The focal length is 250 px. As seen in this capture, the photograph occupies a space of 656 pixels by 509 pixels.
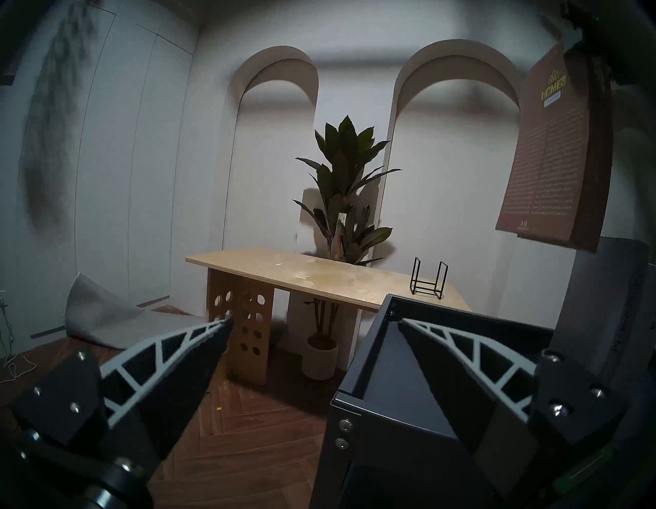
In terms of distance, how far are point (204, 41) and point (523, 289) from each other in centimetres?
298.3

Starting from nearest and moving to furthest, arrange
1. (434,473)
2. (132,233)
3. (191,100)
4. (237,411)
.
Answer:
1. (434,473)
2. (237,411)
3. (132,233)
4. (191,100)

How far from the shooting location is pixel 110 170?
4.822ft

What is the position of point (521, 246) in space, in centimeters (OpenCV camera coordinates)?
(108.8, -3.6, 124.4)

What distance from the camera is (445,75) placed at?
1.437 metres

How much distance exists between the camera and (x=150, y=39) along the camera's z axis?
1407mm

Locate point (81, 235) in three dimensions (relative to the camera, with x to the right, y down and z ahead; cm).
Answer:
(-157.4, -11.3, 136.5)

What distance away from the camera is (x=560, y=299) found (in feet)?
3.866

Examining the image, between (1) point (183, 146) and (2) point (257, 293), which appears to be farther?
(1) point (183, 146)

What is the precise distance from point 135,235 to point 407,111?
2163 millimetres

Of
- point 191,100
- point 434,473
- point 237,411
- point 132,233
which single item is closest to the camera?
point 434,473

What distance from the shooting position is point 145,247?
187.1cm

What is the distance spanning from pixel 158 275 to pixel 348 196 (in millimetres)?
1766

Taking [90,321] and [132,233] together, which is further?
[132,233]

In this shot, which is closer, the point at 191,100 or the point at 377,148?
the point at 377,148

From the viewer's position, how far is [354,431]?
190mm

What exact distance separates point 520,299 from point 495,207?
563mm

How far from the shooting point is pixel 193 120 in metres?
1.897

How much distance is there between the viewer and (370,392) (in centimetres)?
29.3

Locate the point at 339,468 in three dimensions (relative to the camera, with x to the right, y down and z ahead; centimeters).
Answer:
(1.5, 19.5, 19.9)

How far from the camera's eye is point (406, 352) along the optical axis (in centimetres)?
39.6

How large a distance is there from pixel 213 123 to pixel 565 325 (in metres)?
2.263

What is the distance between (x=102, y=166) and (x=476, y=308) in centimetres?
261.2
